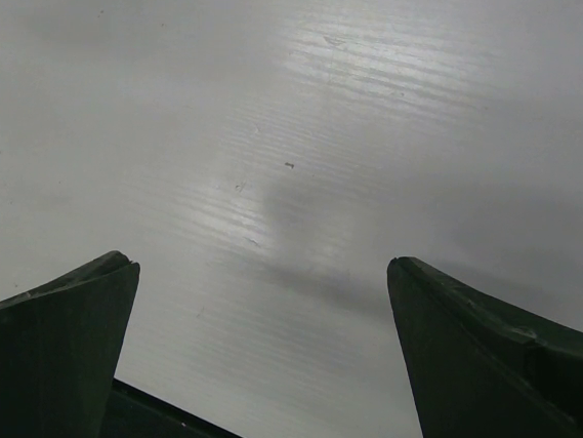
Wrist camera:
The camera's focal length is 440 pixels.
Prompt: What depth would a depth sensor at the camera report for the spot at pixel (x=540, y=198)? In centimeters, please. Round it. Just the number.
Response: 18

Prompt: What's the range from the camera to the spot at pixel (x=69, y=67)? In centimeters, please. Round it. Just the number.
Response: 23

Prompt: Is the spot at pixel (x=383, y=317) more in the foreground than the spot at pixel (x=93, y=208)?
Response: Yes.

Prompt: What distance separates the spot at pixel (x=182, y=299) from the camera? In centimeters, please. Round it. Just the number.
Response: 23

Prompt: If I'm looking through this camera, how far away is the spot at pixel (x=285, y=299)? In centimeters, please. Round it. Just the number.
Response: 21

Prompt: Estimate how far the spot at pixel (x=69, y=67) lies from the spot at pixel (x=383, y=317) in the physical scene. In centimeters, please. Round it. Just the number.
Response: 20

Prompt: Please compute the straight-line distance between the spot at pixel (x=285, y=299) and the spot at pixel (x=540, y=198). In centimeters, please. Round it. Just the number.
Response: 12

